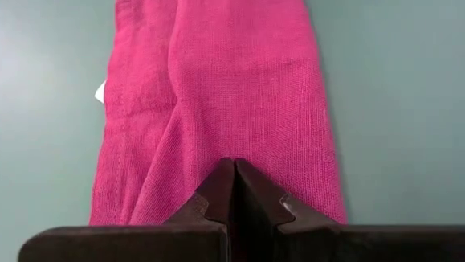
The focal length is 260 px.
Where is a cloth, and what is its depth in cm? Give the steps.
Location: (214, 89)
Opposite edges: (105, 103), (325, 100)
Apparent span = √((325 − 105)² + (103 − 100)²) = 220 px
Physical span ≈ 11.6 cm
Depth = focal length × physical span ÷ apparent span = 260 × 11.6 ÷ 220 = 13.7 cm
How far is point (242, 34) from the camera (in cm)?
13.4
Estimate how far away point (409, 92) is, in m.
0.103
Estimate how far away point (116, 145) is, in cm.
13.8
